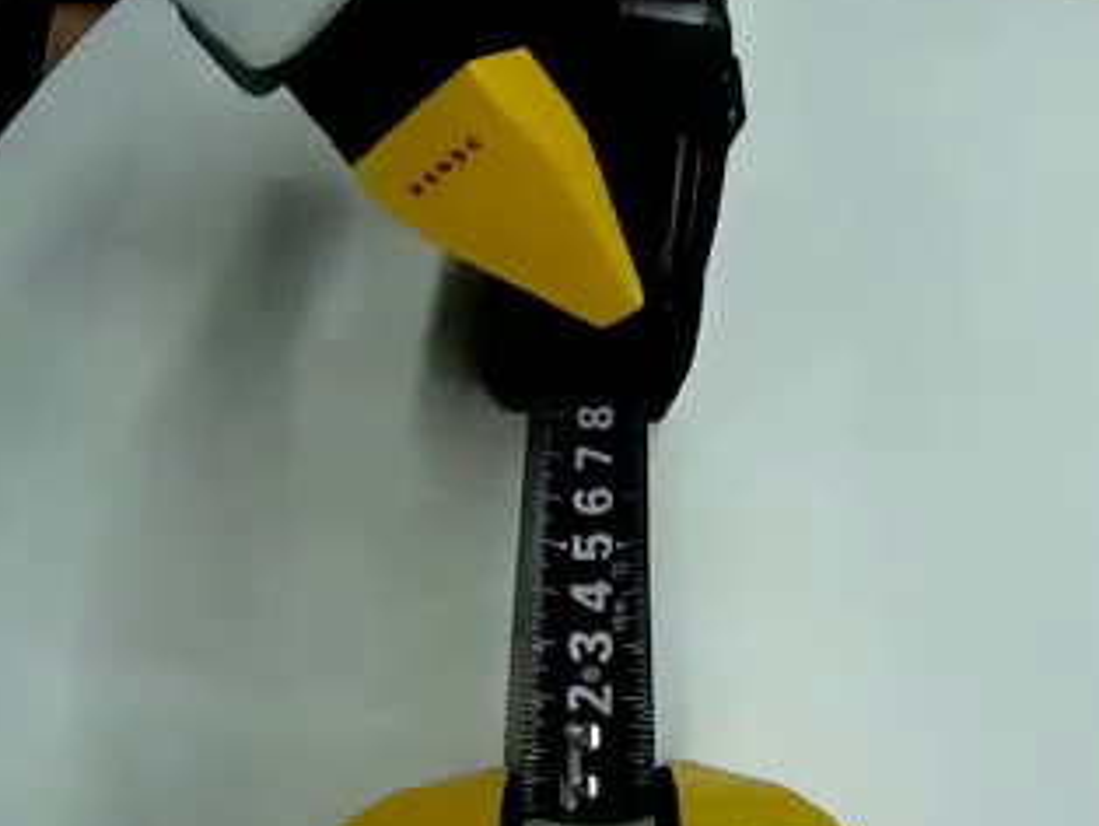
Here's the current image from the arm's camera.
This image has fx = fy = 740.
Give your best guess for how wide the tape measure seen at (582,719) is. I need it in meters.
0.023 m
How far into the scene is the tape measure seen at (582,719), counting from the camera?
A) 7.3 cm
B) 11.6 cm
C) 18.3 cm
B) 11.6 cm
